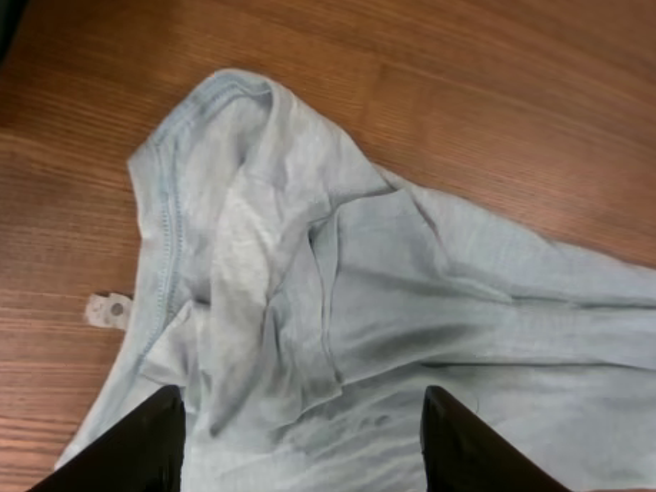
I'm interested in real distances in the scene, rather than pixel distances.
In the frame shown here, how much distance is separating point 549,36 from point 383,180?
14.5cm

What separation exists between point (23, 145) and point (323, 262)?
0.527ft

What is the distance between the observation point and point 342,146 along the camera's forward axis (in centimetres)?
25.9

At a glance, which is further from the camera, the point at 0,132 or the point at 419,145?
the point at 419,145

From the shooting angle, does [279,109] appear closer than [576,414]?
Yes

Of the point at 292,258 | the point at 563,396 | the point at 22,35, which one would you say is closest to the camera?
the point at 22,35

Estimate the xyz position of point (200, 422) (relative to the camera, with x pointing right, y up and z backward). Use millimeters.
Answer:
(-71, -98, -254)

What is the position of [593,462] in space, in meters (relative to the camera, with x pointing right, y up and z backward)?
(0.215, -0.176, -0.384)

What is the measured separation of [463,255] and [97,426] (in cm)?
23.5

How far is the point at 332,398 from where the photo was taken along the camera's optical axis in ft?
0.91

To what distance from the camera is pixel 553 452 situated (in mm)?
365

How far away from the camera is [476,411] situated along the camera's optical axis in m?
0.33

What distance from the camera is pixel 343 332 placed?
0.28 meters

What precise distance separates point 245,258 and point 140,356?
7.6 cm

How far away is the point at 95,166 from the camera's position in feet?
0.71

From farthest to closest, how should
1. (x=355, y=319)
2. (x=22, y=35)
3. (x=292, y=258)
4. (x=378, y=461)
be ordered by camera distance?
(x=378, y=461) > (x=355, y=319) > (x=292, y=258) > (x=22, y=35)

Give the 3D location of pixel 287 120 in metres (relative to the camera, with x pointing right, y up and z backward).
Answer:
(-0.021, 0.066, -0.245)

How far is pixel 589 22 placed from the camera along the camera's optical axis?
305 millimetres

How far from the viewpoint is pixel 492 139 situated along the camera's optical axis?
0.29 meters

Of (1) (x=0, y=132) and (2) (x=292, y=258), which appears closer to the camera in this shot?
(1) (x=0, y=132)

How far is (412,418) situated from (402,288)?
0.09 metres

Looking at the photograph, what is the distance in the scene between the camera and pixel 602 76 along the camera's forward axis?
0.32 meters

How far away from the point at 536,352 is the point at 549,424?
6.4 cm
